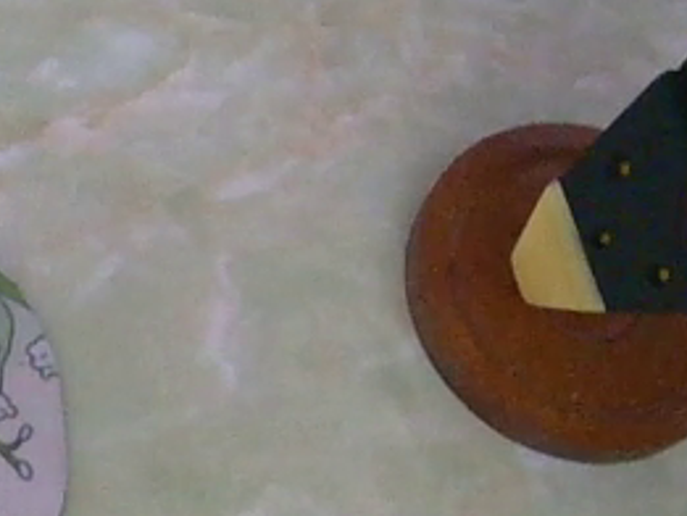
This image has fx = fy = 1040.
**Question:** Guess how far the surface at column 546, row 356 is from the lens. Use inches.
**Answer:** 11.7 in.

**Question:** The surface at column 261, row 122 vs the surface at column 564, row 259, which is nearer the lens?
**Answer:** The surface at column 564, row 259.

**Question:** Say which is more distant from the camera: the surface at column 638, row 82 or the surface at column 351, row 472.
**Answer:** The surface at column 638, row 82.

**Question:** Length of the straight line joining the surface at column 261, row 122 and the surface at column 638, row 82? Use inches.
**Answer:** 5.3 in.

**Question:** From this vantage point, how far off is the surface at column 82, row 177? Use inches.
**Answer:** 11.9 in.

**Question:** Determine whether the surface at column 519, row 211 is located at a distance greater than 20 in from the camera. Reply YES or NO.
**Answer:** NO.

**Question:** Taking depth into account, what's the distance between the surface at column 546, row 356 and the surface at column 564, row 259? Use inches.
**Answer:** 1.5 in.

